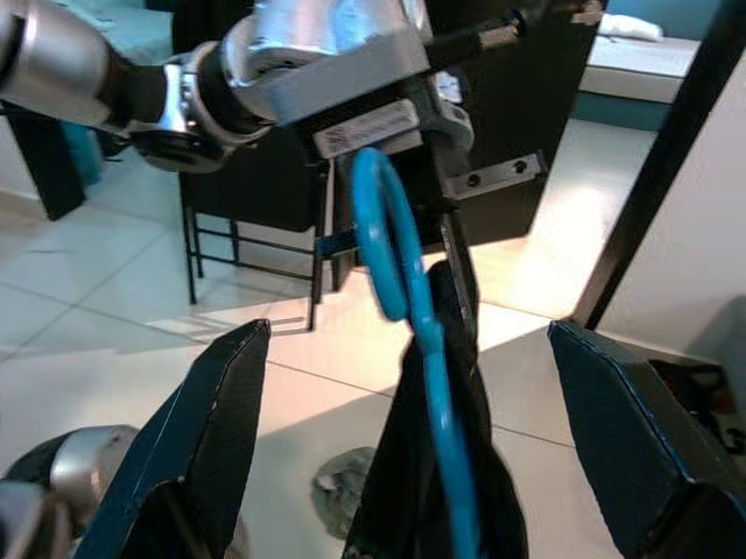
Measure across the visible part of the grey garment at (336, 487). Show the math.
Real span ≈ 15.7 cm
Edges: (325, 526), (348, 451)
Span in pixels = √((348 - 325)² + (526 - 451)²) = 78 px
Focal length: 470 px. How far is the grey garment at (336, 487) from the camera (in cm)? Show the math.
Distance = focal length · real span / span in pixels = 470 · 15.7 / 78 = 94.6 cm
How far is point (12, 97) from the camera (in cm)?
27.5
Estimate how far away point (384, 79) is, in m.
0.14
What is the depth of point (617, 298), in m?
1.17
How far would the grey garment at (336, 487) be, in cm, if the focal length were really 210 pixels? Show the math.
Distance = focal length · real span / span in pixels = 210 · 15.7 / 78 = 42.3 cm
